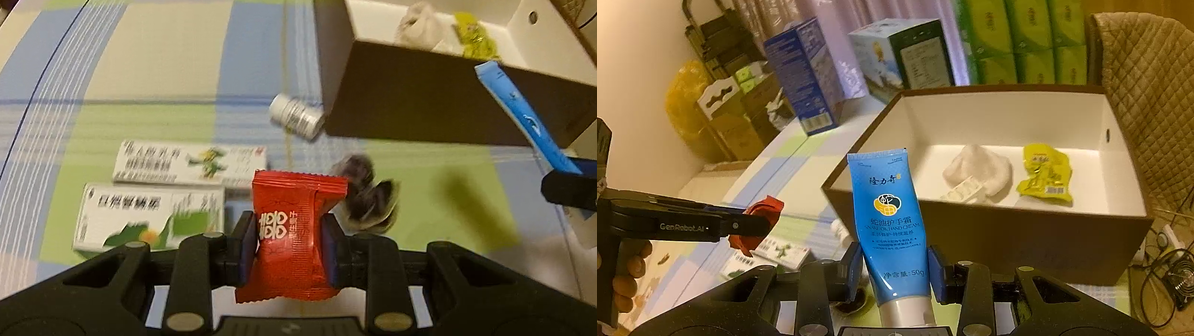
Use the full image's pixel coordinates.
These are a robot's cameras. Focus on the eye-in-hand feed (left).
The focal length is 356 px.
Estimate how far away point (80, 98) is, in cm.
33.2
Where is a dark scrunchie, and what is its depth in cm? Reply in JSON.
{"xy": [366, 200], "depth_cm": 26.7}
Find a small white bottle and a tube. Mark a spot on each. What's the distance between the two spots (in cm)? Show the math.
Small white bottle: at (297, 117), depth ≈ 32.3 cm
Tube: at (521, 114), depth ≈ 17.6 cm
Offset across the image ≈ 12.9 cm
Depth offset = 32.3 − 17.6 = 14.7 cm
Total distance = √(offset across the image² + depth offset²) = √(12.9² + 14.7²) = 19.6 cm
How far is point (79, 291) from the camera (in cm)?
6.3
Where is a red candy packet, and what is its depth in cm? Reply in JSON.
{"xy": [292, 228], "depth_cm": 14.0}
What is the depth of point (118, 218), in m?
0.231
